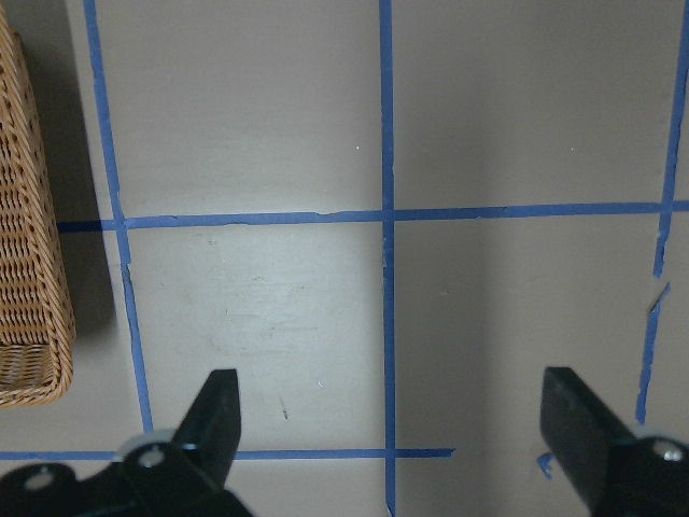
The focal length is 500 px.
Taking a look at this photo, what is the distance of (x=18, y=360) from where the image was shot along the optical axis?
447 millimetres

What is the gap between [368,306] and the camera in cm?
45.2

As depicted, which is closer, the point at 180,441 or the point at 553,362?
the point at 180,441

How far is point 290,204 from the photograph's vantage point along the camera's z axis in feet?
1.438

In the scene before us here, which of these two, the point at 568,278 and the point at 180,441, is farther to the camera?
the point at 568,278

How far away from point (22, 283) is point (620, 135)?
1.740 feet

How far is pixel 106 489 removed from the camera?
9.2 centimetres

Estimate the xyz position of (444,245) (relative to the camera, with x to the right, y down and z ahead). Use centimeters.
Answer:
(8.5, -1.4, 44.0)

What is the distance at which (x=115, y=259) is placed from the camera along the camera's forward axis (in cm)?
45.2

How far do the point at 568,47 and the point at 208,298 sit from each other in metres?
0.376

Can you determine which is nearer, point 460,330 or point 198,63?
point 198,63

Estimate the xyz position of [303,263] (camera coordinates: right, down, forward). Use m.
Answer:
(-0.040, 0.003, 0.447)

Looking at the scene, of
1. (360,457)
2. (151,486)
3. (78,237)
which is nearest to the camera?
(151,486)

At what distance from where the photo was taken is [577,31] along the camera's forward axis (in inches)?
16.03

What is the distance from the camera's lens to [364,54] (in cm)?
41.4

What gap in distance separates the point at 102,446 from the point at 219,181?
0.935ft

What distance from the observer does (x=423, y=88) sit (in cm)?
41.8

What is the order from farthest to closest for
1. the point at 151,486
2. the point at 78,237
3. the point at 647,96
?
the point at 78,237 > the point at 647,96 > the point at 151,486

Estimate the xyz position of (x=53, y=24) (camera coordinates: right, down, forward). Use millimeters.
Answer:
(-246, -198, 416)

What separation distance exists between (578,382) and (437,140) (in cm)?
33.0

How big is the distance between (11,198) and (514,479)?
516mm

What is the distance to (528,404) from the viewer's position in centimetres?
46.0

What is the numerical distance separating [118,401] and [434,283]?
31.9 cm
